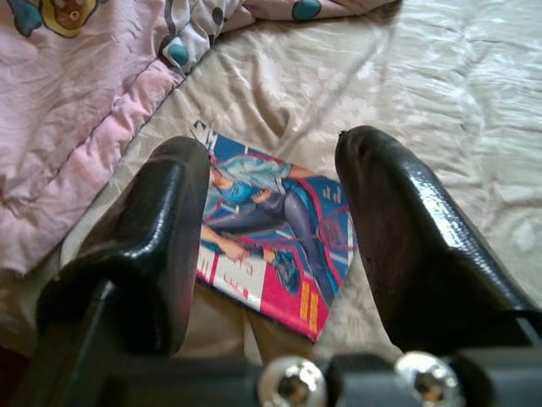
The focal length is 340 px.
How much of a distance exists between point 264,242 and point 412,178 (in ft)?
0.803

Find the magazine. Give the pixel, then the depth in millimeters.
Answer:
(275,225), 315 millimeters

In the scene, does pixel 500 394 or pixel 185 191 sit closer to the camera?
pixel 500 394

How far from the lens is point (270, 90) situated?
43.2 centimetres

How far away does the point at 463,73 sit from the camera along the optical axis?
0.502 metres

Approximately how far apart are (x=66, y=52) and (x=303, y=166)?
0.974 ft

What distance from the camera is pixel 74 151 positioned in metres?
0.330

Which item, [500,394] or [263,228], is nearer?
[500,394]

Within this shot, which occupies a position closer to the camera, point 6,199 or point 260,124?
point 6,199

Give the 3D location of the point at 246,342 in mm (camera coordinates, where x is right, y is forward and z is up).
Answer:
(-18, 273, -115)

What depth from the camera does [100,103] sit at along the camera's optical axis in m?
0.355

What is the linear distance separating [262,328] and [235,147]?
18.8 centimetres

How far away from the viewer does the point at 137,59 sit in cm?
39.5

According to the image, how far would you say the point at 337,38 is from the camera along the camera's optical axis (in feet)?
1.708

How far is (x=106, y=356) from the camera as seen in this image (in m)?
0.060

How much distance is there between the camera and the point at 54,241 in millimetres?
294

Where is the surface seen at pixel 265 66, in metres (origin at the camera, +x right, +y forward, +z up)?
(-0.004, 0.461, 0.182)

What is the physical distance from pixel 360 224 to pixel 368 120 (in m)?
0.370
